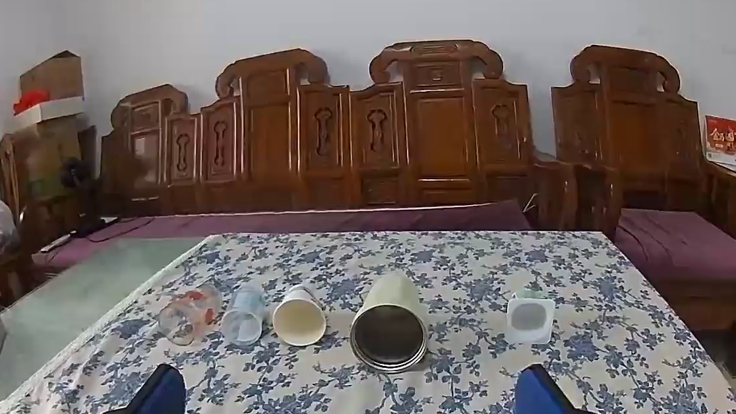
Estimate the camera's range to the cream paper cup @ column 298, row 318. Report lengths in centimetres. That's 54.1 centimetres.
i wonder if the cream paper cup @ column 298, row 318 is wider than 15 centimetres no
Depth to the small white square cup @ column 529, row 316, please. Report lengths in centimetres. Maybe 48.8 centimetres.
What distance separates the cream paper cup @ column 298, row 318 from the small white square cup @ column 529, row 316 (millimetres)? My estimate is 307 millimetres.
